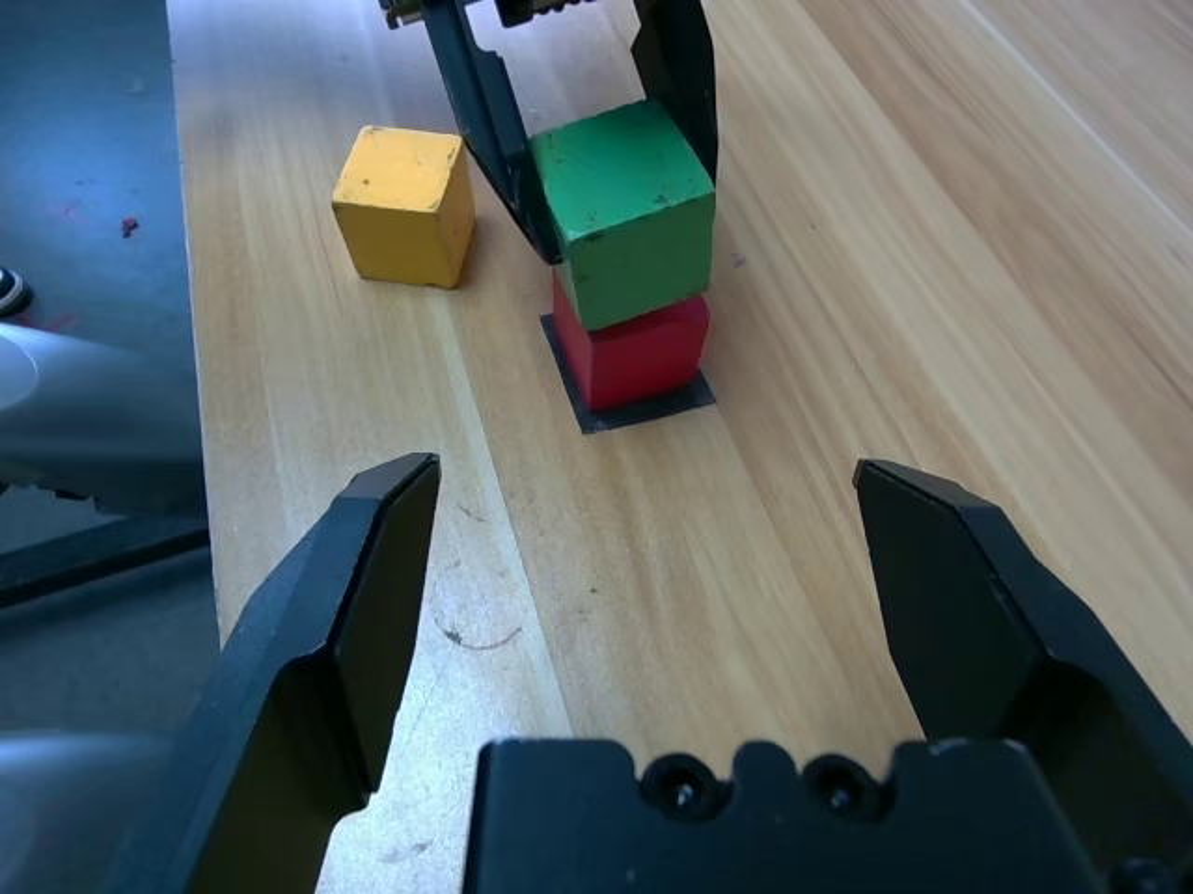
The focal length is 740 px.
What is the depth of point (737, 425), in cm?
25.4
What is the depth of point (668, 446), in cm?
25.0
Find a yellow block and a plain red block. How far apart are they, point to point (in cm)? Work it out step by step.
Yellow block: at (405, 202), depth: about 24.9 cm
Plain red block: at (634, 354), depth: about 23.3 cm
Offset across the image: about 9.3 cm
Depth offset = 24.9 - 23.3 = 1.6 cm
Straight-line distance = sqrt(offset across the image^2 + depth offset^2) = sqrt(9.3^2 + 1.6^2) = 9.4 cm
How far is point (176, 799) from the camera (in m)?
0.064
